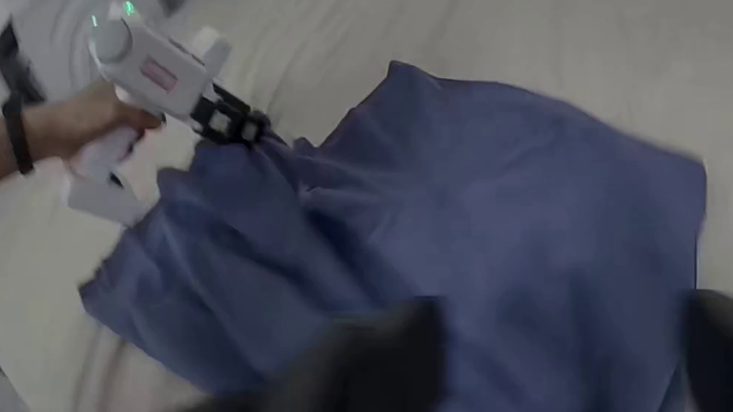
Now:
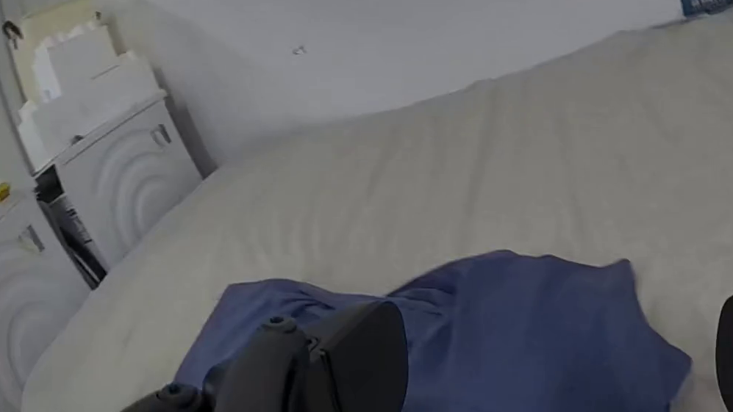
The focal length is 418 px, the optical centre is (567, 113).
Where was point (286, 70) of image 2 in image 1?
out of view
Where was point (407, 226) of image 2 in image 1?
[348, 78]
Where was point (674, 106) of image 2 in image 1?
out of view
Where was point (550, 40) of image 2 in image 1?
out of view
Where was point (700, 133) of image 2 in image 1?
[730, 18]
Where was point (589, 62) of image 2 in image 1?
out of view
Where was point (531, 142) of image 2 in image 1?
out of view
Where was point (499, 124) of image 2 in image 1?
out of view
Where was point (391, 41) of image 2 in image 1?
out of view
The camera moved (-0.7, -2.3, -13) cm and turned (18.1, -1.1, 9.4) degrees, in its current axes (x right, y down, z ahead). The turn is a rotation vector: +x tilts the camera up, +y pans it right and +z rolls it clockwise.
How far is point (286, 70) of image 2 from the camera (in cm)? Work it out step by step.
Match in image 1: out of view, so can't triangulate
Estimated depth ≈ 117.9 cm
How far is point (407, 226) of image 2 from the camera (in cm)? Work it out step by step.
Match in image 1: (348, 78)
Lens distortion: too large to triangulate
Estimated depth ≈ 56.2 cm
